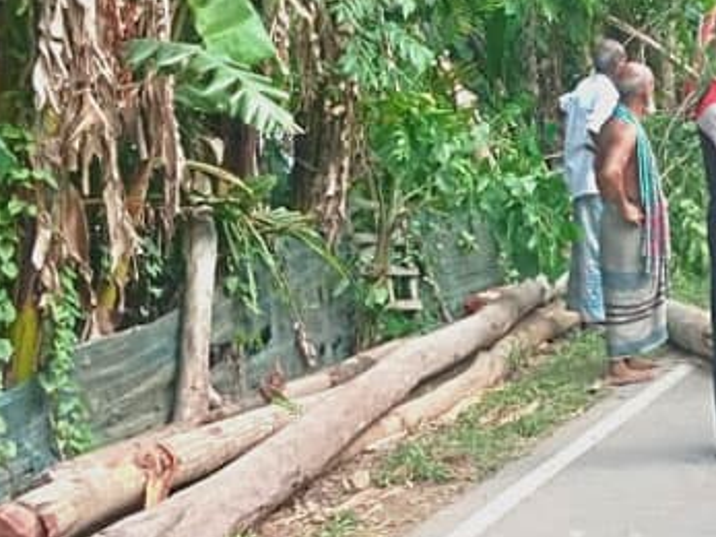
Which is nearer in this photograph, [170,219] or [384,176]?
[170,219]

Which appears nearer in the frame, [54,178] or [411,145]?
[54,178]

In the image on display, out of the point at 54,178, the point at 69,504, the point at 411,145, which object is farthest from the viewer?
the point at 411,145

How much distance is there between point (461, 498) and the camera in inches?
324

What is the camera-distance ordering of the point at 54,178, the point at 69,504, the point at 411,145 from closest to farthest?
1. the point at 69,504
2. the point at 54,178
3. the point at 411,145

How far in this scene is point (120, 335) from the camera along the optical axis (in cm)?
889

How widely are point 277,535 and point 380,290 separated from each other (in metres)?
3.62

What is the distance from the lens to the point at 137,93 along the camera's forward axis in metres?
8.64

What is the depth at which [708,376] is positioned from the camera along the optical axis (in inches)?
414

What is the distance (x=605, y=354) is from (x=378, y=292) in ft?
4.52

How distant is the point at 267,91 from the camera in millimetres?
8414

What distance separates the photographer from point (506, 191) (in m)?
11.7

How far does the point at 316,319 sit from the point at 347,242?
0.57 metres

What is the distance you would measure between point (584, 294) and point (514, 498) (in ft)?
12.5

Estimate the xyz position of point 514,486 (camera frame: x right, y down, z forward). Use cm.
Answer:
(67, 94, 829)

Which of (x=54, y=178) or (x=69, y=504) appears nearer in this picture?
(x=69, y=504)

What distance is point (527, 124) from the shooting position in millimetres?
14215

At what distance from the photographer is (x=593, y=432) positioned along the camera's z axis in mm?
9279

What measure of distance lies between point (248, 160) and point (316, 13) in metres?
0.87

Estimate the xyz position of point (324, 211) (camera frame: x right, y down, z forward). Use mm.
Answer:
(-181, -317, 10933)

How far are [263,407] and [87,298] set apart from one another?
94 centimetres

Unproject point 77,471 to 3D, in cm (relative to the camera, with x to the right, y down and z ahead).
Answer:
(-104, 76, 733)

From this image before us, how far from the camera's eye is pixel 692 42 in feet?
50.6
